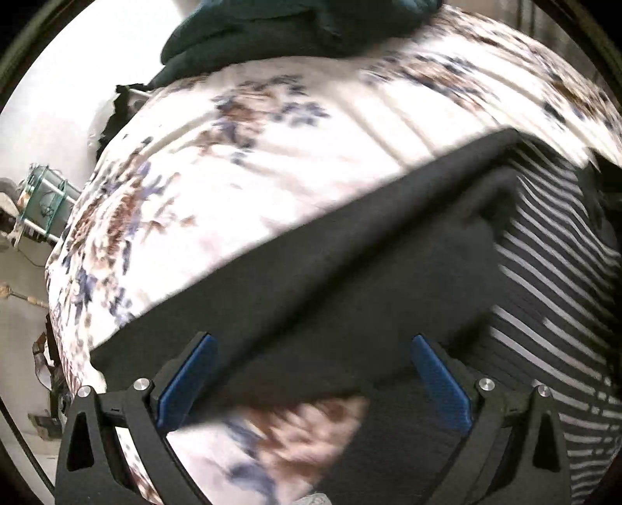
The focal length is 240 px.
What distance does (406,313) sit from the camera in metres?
0.138

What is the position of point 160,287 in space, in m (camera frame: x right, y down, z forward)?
(-0.155, 0.026, 0.208)

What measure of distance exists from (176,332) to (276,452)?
0.129 m

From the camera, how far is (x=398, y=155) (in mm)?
201

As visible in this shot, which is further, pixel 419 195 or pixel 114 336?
pixel 114 336

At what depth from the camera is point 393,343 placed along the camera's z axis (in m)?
0.137

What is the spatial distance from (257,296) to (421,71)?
0.380 metres

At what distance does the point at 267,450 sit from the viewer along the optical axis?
14.0 cm

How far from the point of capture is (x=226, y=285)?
0.589 feet

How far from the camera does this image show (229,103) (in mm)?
286

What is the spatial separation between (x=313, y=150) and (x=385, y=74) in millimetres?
187

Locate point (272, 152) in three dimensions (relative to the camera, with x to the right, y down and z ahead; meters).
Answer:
(-0.042, -0.118, 0.234)

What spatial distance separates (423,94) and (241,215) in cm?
27.1

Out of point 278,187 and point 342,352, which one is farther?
point 278,187

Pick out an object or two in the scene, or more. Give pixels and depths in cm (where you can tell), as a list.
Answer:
- striped black sweater [551, 272]
- floral bed [233, 155]: 24.7 cm

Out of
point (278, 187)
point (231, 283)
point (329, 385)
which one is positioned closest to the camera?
point (329, 385)

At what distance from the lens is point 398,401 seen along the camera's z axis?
13.2 centimetres

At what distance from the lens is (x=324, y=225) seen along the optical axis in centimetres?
17.8
